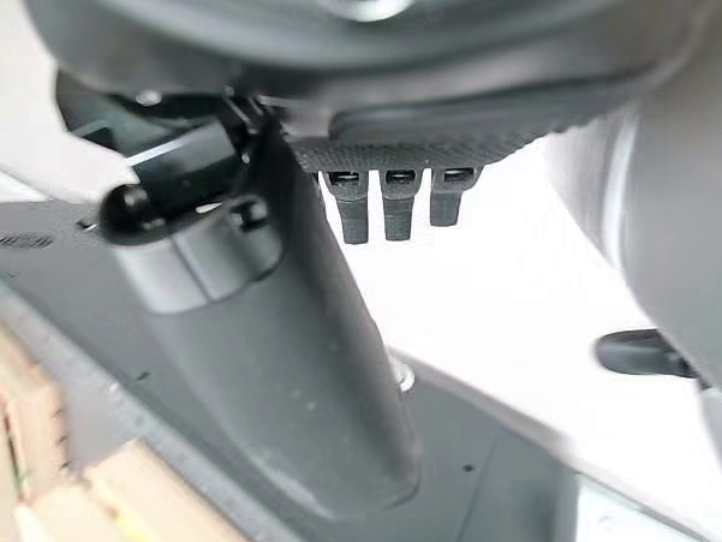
Question: camera to the spot at pixel x=461, y=524 distance pls
(Unit: cm)
Answer: 43.5 cm

Question: Is the distance from the camera to the spot at pixel x=389, y=441 smaller than the distance from the camera to the spot at pixel x=288, y=121? (yes/no)
Answer: no

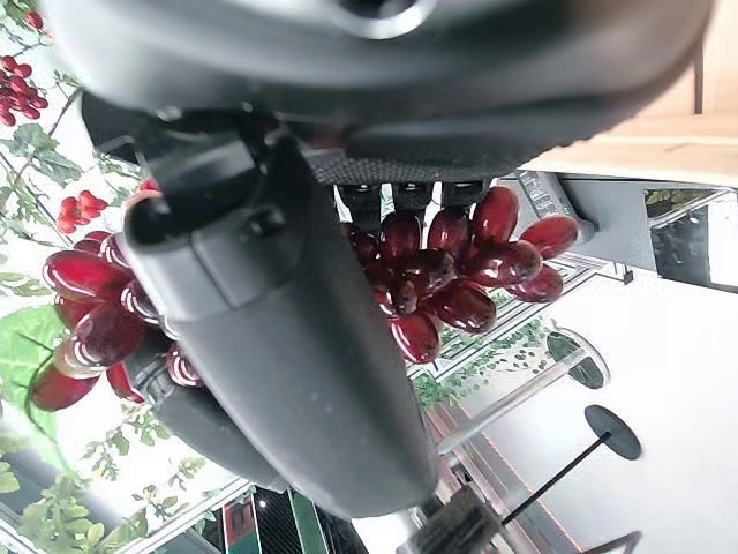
Question: camera to the spot at pixel x=180, y=224 distance pls
(Unit: cm)
Answer: 5.6 cm

Question: Is the distance from the camera to the spot at pixel x=497, y=526 smaller than the distance from the camera to the spot at pixel x=612, y=38? (yes/no)
Answer: no

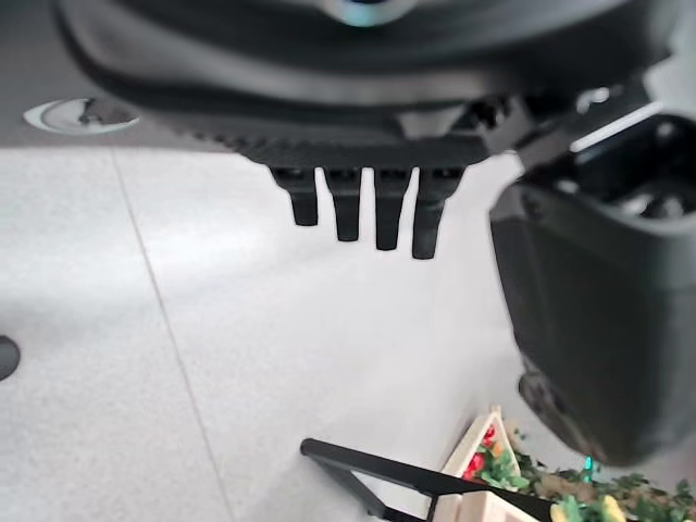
Question: camera to the spot at pixel x=552, y=327 distance pls
(Unit: cm)
Answer: 7.7 cm

Question: Is the distance from the camera to the spot at pixel x=413, y=361 smaller than the distance from the camera to the spot at pixel x=108, y=350? (yes/no)
Answer: no

